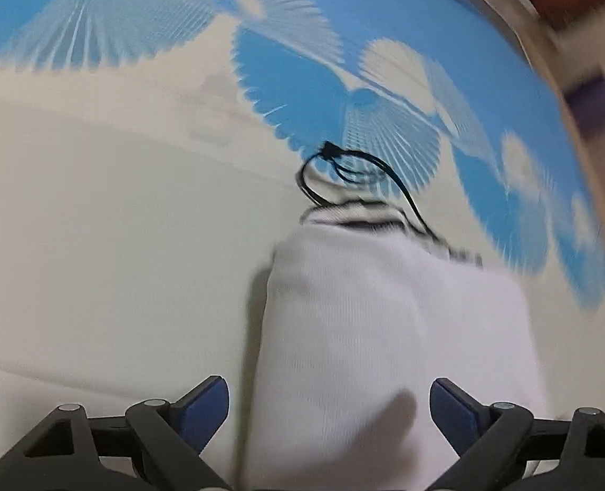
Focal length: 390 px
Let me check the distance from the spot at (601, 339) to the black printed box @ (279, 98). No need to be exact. I don't see any black printed box in this image.
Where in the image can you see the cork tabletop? I can't spot any cork tabletop.
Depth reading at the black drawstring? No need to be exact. 35 centimeters
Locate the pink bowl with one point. This photo doesn't show any pink bowl.
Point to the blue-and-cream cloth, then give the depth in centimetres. (80, 234), 20 centimeters
